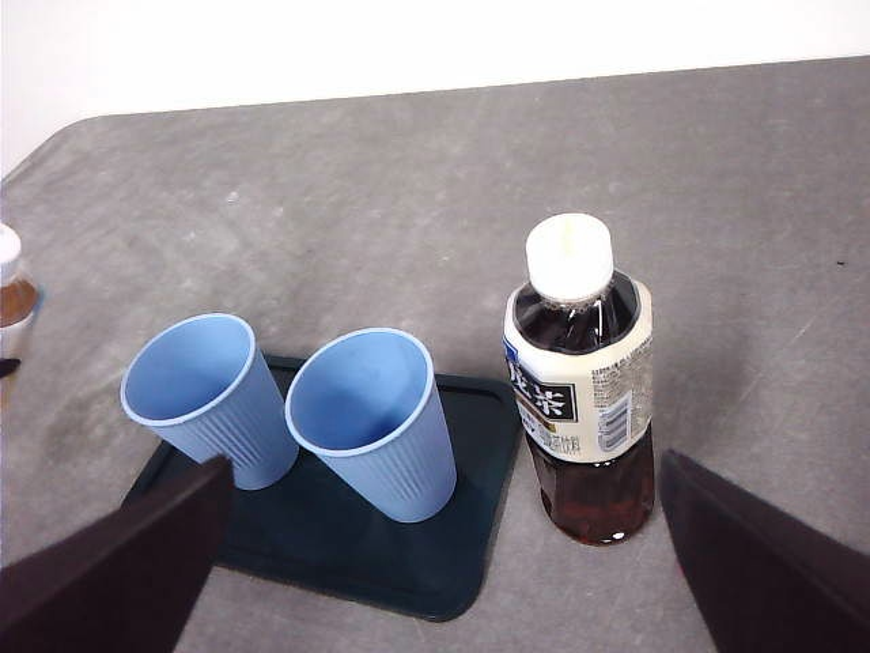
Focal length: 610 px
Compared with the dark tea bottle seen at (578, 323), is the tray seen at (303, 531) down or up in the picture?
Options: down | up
down

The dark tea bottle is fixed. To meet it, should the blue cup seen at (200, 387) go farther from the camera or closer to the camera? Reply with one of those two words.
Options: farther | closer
closer

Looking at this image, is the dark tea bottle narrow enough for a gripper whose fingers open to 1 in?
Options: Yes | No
No

